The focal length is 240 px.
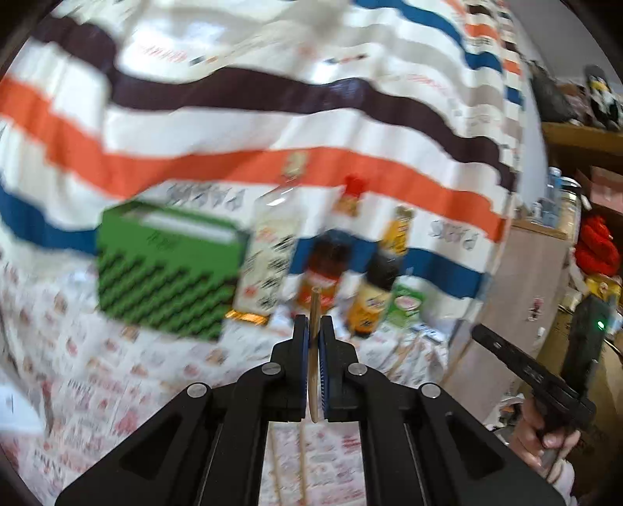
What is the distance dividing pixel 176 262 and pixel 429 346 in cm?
52.2

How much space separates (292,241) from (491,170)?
413mm

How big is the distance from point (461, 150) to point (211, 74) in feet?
1.578

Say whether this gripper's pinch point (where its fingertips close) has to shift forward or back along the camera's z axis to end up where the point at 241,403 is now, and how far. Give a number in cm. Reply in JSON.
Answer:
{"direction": "back", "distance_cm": 7.2}

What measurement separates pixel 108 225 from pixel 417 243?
51.0 cm

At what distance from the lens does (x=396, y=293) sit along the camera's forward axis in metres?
0.448

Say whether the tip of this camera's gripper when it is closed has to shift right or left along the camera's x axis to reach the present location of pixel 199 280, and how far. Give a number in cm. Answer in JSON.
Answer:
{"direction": "left", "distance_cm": 12.2}

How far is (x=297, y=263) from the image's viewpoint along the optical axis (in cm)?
37.6

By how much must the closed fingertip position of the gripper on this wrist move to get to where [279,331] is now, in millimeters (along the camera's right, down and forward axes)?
(-46, 75, 221)

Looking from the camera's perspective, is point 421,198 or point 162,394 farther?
point 421,198

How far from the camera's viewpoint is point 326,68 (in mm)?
312

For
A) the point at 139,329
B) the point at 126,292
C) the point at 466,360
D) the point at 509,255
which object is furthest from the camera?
the point at 466,360

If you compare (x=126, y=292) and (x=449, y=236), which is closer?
(x=126, y=292)

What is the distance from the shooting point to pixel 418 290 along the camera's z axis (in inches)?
19.05

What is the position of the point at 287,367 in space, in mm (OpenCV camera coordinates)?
(-8, 40, 82)

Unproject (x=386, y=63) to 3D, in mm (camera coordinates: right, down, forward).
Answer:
(136, -348, 302)

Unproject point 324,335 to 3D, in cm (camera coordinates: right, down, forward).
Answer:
(0.7, 3.4, 10.3)

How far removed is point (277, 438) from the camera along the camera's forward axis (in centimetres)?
29.6

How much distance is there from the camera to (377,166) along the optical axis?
0.373 m

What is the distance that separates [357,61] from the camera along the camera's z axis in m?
0.289

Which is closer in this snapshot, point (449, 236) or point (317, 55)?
point (317, 55)

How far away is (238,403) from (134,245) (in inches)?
9.03

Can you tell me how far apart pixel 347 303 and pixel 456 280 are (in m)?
0.219

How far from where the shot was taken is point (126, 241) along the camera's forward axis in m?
0.200

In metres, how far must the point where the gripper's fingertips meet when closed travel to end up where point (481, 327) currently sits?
0.198

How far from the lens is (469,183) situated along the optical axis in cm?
38.4

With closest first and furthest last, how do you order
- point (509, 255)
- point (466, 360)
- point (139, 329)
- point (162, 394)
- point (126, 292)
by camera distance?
point (126, 292) → point (139, 329) → point (162, 394) → point (509, 255) → point (466, 360)
